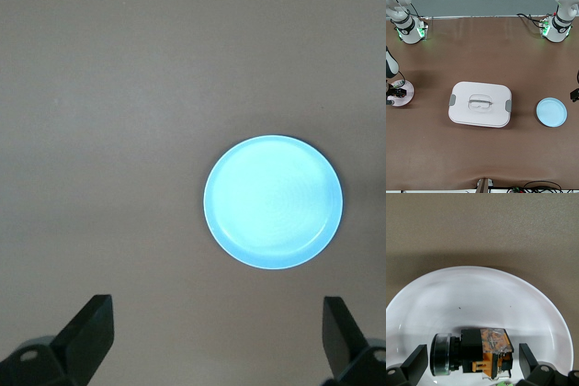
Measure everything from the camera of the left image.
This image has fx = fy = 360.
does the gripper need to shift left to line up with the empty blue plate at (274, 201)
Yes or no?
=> No.
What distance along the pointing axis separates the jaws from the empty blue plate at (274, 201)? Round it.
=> ~0.33 meters.
